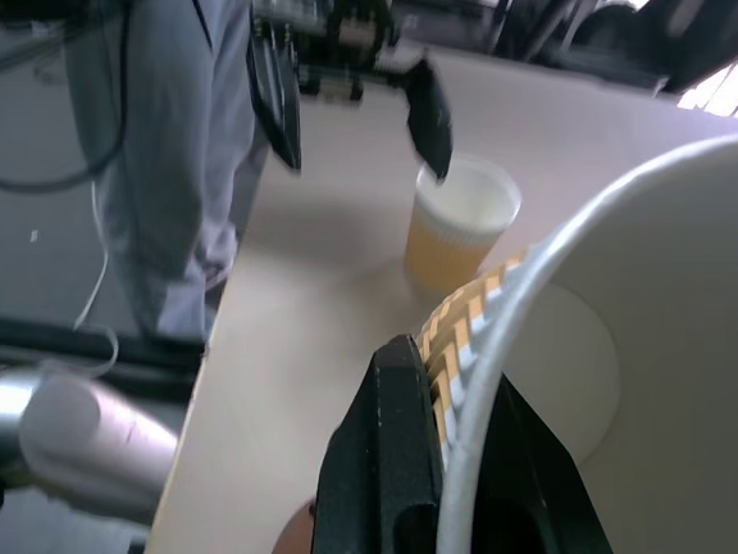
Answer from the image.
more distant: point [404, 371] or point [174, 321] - point [174, 321]
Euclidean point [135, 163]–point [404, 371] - 70.6cm
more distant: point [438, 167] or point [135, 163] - point [135, 163]
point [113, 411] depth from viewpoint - 42.5cm
